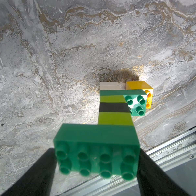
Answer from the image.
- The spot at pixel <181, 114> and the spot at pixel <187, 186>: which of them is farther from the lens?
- the spot at pixel <187, 186>
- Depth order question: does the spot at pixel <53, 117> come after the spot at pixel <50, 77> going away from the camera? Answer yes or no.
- yes
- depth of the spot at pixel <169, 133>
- 26.6 centimeters
